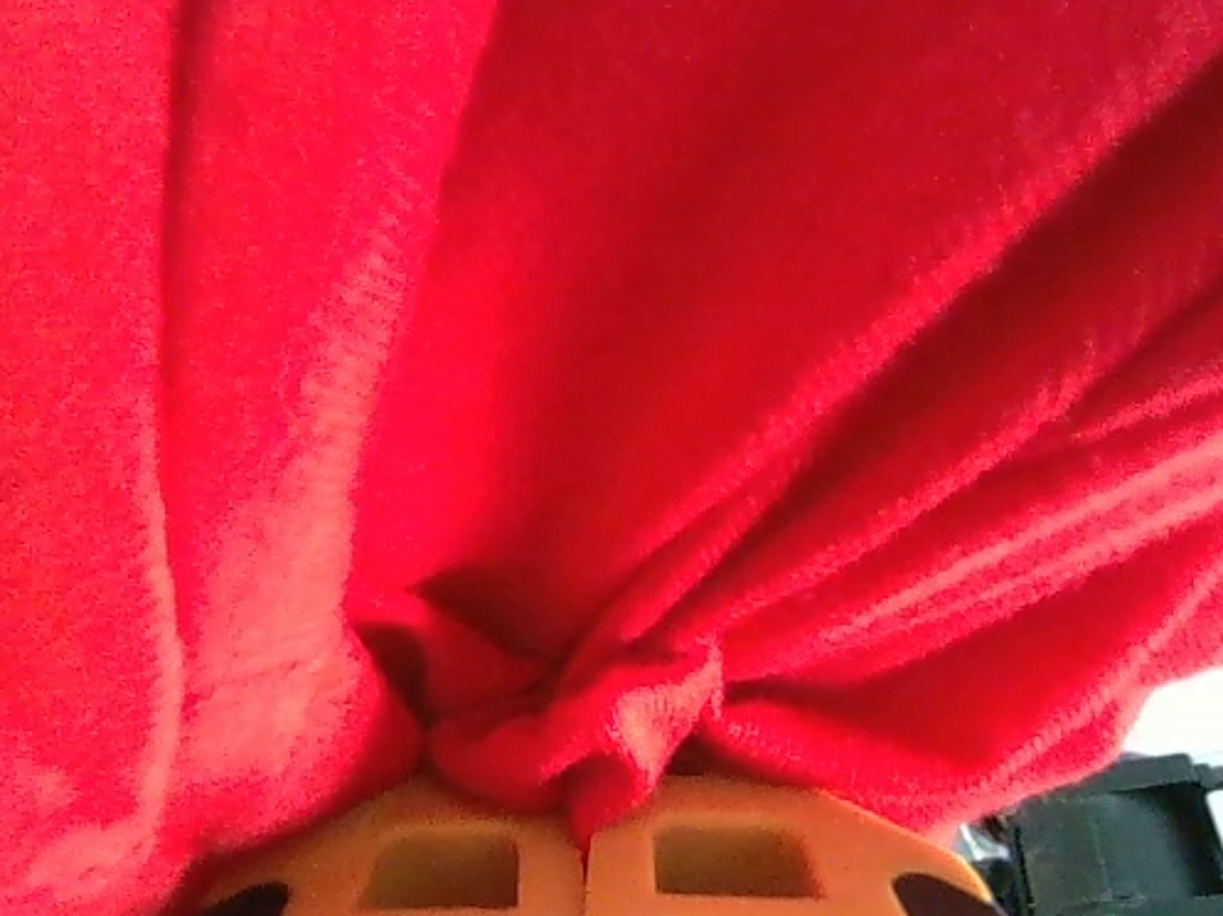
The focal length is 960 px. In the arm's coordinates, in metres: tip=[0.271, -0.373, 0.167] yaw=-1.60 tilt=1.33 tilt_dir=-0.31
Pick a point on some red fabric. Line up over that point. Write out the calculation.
Red fabric: pixel (530, 316)
Going straight down, the gripper lands at: (581, 765)
Error right in the picture ~ -0.040 m
Error up in the picture ~ 0.008 m
Picture right, in the arm's axes = (cos(yaw), sin(yaw)) = (cos(-1.60), sin(-1.60)) = (-0.029, -1.000)
Picture up, in the arm's axes = (-sin(yaw), cos(yaw)) = (1.000, -0.029)
Move = error right * picture right + error up * picture up = -0.040 * (-0.029, -1.000) + 0.008 * (1.000, -0.029) = (0.009, 0.040) m
New position = tip + move = (0.271, -0.373) + (0.009, 0.040) = (0.280, -0.333) m
Length of the move = sqrt(0.009**2 + 0.040**2) = 0.041 m
Lined up already (within 0.02 m)? 0.041 >= 0.02, so no
